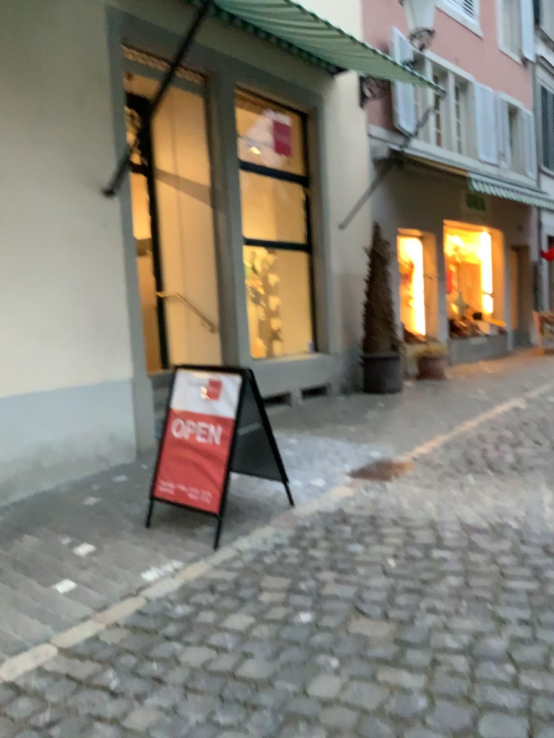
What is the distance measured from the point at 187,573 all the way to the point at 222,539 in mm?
472

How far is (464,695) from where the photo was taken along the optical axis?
6.50 ft

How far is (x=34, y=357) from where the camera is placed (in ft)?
15.5

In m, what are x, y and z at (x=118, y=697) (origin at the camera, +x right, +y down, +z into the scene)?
(-0.57, 1.22, 2.23)

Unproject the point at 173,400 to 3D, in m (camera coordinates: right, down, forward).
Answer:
(-0.65, 0.25, 3.93)

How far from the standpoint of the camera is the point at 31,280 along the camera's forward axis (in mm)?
4676

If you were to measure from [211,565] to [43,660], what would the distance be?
0.99m

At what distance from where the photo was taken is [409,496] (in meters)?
4.09

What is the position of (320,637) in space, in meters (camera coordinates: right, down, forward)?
(0.18, 1.10, 2.45)

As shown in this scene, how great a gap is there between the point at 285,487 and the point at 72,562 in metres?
1.47

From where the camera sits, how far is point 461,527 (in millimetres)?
3418

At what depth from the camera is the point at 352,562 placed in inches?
124

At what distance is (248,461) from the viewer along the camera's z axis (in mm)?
4055

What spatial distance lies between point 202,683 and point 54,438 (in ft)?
9.75

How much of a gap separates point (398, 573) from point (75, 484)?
2.69m

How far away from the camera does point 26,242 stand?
463cm

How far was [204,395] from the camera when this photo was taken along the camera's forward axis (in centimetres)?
378

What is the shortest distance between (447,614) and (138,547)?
6.07ft
